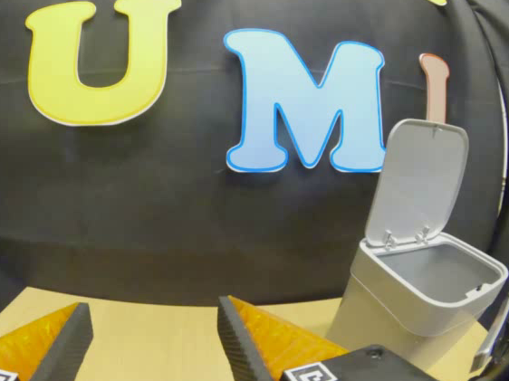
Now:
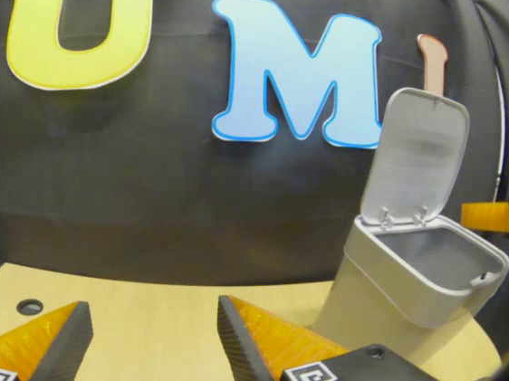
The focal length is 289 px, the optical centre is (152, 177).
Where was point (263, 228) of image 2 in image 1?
[275, 251]
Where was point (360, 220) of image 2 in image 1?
[364, 243]
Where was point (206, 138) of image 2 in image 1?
[221, 168]
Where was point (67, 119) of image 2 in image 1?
[89, 151]
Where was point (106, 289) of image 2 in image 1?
[126, 311]
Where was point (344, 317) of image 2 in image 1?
[351, 330]
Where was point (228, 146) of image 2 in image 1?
[242, 176]
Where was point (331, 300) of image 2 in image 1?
[339, 316]
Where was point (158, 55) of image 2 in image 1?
[173, 89]
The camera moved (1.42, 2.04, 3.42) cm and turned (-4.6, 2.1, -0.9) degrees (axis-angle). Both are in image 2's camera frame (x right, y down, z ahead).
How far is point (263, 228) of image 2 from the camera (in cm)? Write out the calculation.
Match in image 1: (275, 251)
Lens distortion: too large to triangulate
Depth ≈ 55.5 cm
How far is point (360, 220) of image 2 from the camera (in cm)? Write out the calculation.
Match in image 1: (364, 243)
Lens distortion: too large to triangulate
Depth ≈ 32.2 cm
